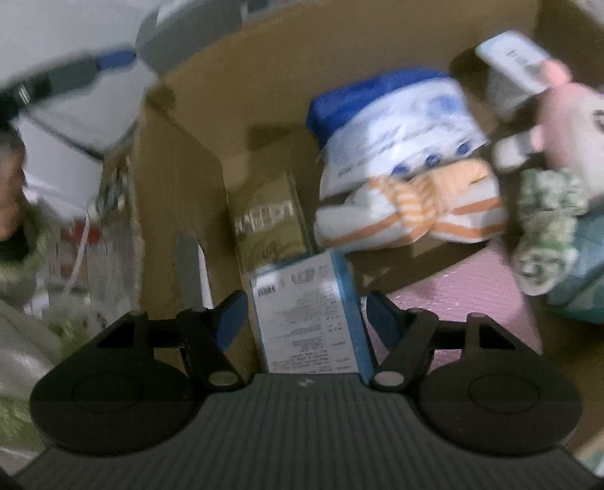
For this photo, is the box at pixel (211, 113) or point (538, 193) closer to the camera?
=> Point (538, 193).
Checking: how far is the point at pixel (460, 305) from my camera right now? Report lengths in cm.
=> Depth: 19.8 centimetres.
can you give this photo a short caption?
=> a black gripper reaches into a cardboard box holding an assortment of small items.
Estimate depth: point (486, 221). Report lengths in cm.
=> Estimated at 20.0 centimetres.
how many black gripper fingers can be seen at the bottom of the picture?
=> there are two, one on the left and one on the right.
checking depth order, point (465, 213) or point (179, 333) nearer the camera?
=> Pretty sure it's point (179, 333).
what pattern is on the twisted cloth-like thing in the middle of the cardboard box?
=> it has orange and white stripes.
